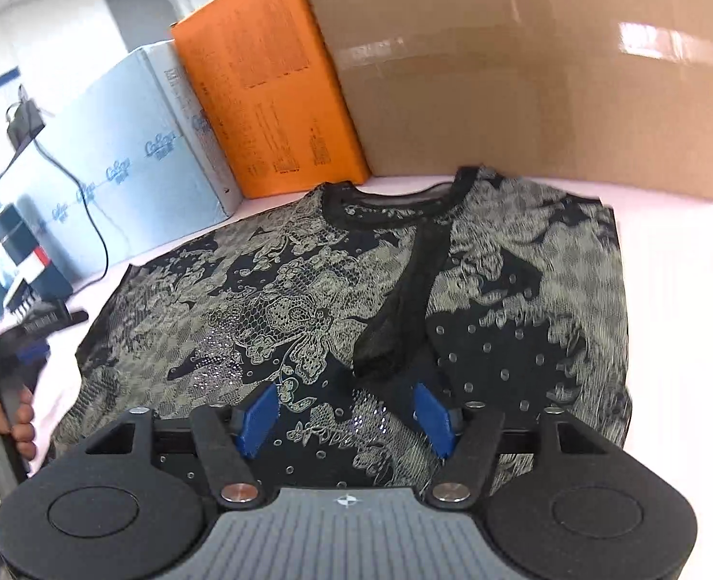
> Estimate how far from the lens the point at [187, 39] is.
33.9 centimetres
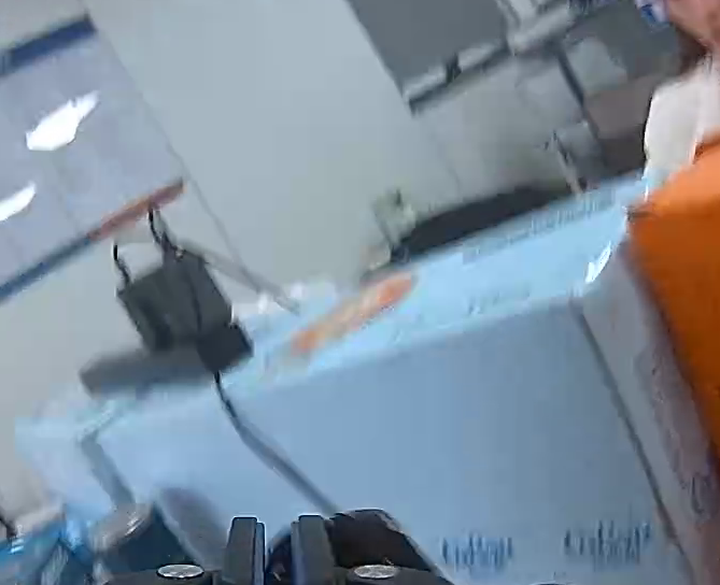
> Estimate how far from the lens the point at [445, 173] is.
369.9 centimetres
